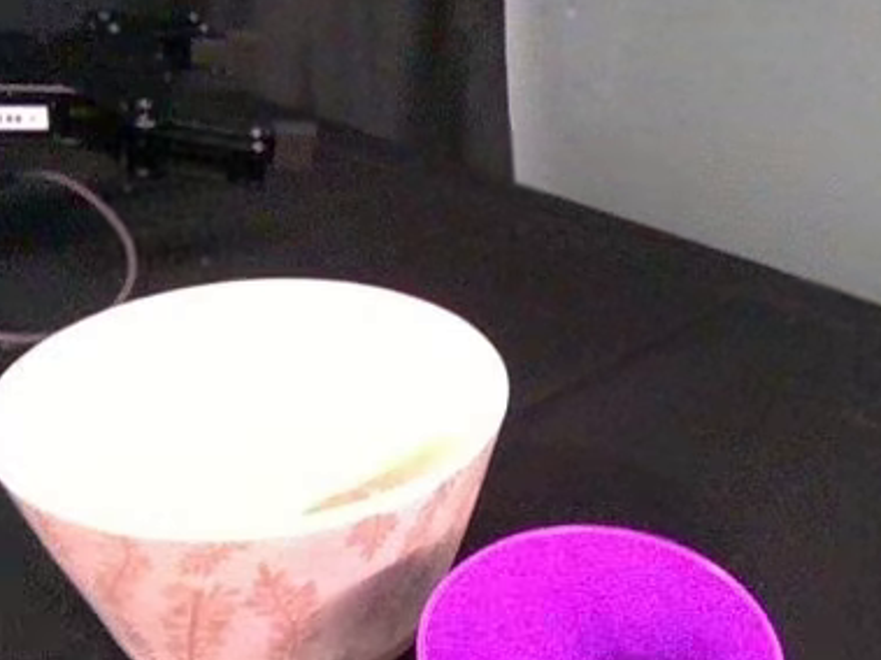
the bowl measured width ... 13 centimeters
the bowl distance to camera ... 20 centimeters
